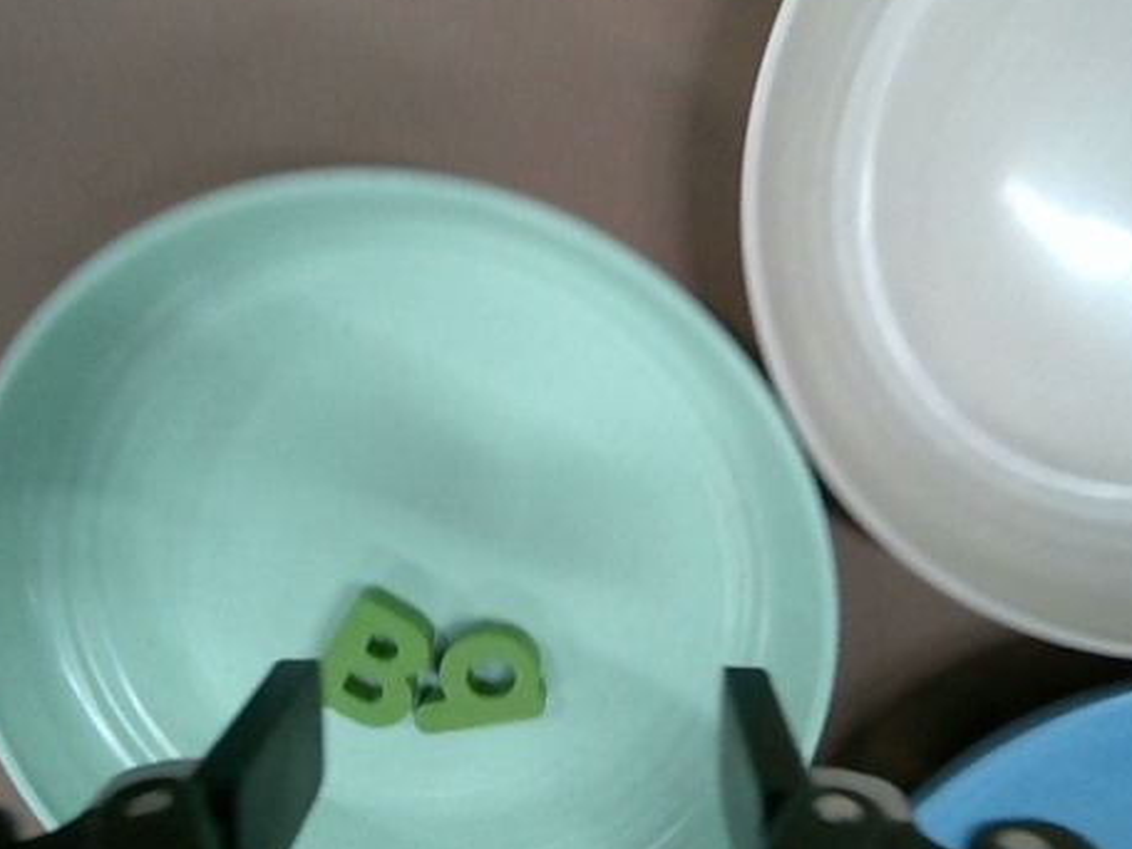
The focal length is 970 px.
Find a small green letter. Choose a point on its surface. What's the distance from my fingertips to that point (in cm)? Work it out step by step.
Where the fingertips would meet: at (521, 734), depth ≈ 16.4 cm
Small green letter: at (492, 683), depth ≈ 22.9 cm
Forward = object depth - fingertip depth = 22.9 - 16.4 = 6.5 cm
Right of the fingertips ≈ -1.1 cm
Down from the fingertips ≈ 1.2 cm
Total distance = √(forward² + right² + down²) = √(6.5² + (-1.1)² + 1.2²) = 6.7 cm
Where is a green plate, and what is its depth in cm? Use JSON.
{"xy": [333, 383], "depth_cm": 21.9}
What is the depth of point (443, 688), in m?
0.227
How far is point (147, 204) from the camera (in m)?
0.219
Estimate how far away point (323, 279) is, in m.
0.212
